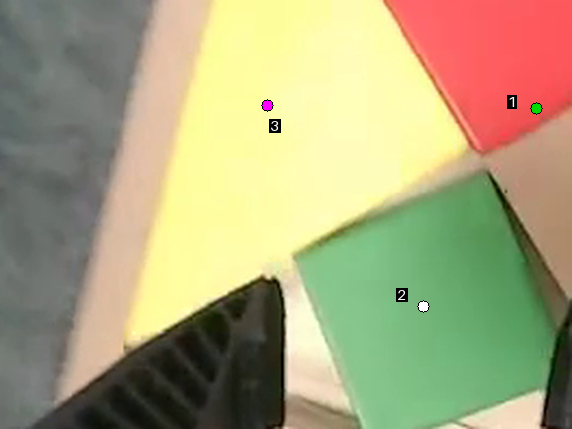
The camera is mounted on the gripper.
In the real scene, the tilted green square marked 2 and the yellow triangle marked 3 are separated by 4.5 centimeters, point to point.
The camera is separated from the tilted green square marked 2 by 16.8 centimeters.
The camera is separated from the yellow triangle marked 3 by 17.7 centimeters.
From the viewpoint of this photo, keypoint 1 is 16.4 centimeters away.
